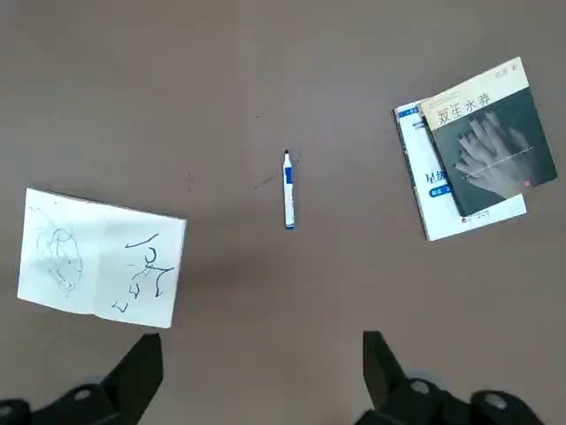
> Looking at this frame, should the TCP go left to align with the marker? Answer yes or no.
no
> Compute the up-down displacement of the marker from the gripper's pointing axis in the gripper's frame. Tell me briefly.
Just 4.4 cm up.
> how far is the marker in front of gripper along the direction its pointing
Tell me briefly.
I'd say 44.6 cm.
